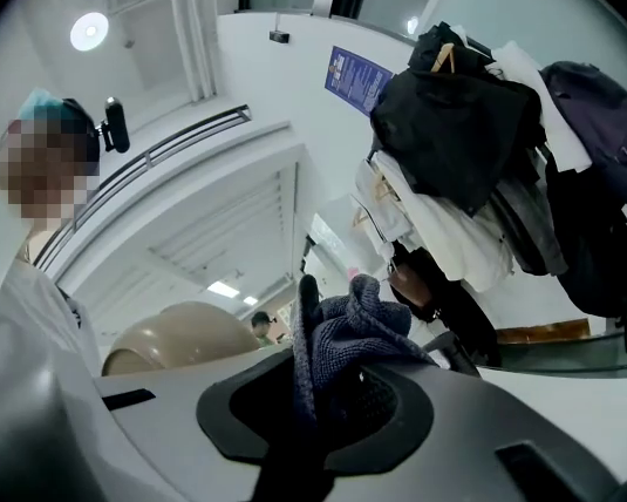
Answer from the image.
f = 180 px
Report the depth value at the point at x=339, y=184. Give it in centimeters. Maybe 152.9 centimeters.
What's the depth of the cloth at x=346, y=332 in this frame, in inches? 3.5 inches, roughly.
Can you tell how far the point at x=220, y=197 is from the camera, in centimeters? Maybe 156.6 centimeters.
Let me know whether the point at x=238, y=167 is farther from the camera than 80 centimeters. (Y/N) Y
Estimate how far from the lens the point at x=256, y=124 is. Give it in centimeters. About 149.5 centimeters.
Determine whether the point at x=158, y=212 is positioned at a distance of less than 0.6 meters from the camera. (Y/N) N
